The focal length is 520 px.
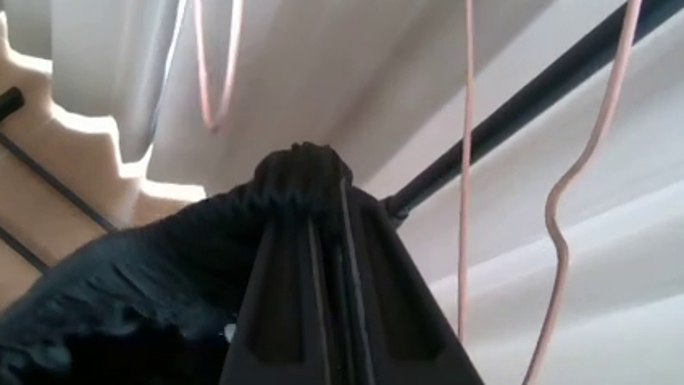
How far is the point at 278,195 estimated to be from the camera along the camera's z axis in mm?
117

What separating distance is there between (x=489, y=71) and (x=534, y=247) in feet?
0.962

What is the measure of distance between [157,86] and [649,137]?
79.7cm

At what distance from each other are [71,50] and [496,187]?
873 millimetres

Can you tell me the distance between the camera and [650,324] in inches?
30.52

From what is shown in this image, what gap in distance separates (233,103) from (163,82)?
0.141m

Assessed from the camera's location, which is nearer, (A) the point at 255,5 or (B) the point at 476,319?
(A) the point at 255,5

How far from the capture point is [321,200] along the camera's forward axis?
115 millimetres

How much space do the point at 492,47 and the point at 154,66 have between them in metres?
0.615

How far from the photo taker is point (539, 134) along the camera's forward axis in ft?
2.280

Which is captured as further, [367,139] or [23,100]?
[23,100]

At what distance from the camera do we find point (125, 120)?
114.7 cm

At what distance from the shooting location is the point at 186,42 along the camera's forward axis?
84.3 centimetres

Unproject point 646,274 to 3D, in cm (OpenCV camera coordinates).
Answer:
(39.5, 10.9, 72.6)

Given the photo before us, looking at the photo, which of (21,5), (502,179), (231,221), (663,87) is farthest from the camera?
(21,5)

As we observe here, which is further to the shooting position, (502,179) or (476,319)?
(476,319)

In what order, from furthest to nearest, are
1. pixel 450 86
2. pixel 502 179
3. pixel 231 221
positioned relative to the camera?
1. pixel 502 179
2. pixel 450 86
3. pixel 231 221

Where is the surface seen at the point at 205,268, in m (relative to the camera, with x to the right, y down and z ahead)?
(-0.035, 0.020, 0.134)

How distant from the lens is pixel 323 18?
687 mm

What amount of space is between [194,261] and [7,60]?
4.663ft

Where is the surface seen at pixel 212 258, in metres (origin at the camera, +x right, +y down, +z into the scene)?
(-0.033, 0.017, 0.131)

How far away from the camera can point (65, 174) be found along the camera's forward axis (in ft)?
3.919

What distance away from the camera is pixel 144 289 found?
0.140 meters
